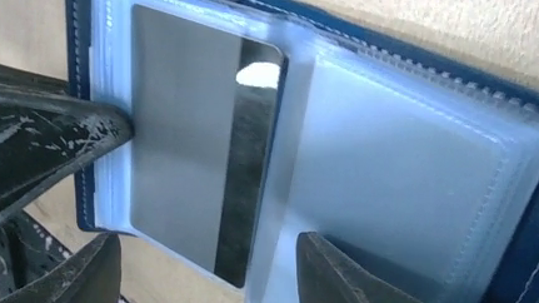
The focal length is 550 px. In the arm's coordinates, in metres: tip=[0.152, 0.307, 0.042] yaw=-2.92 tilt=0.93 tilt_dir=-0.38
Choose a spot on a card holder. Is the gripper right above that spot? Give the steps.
Card holder: at (385, 152)
Spot straight below the gripper: (267, 215)
Offset right in the image ≈ 0.037 m
Offset up in the image ≈ 0.031 m
Image right, in the arm's axes = (cos(yaw), sin(yaw)) = (cos(-2.92), sin(-2.92)) = (-0.976, -0.220)
Image up, in the arm's axes = (-sin(yaw), cos(yaw)) = (0.220, -0.976)
Move = offset right × image right + offset up × image up = 0.037 × (-0.976, -0.220) + 0.031 × (0.220, -0.976) = (-0.029, -0.038) m
New position = tip + move = (0.152, 0.307) + (-0.029, -0.038) = (0.123, 0.269) m
Distance to move = √((-0.029)² + (-0.038)²) = 0.048 m
Lined up (within 0.02 m)? 0.048 ≥ 0.02, so no
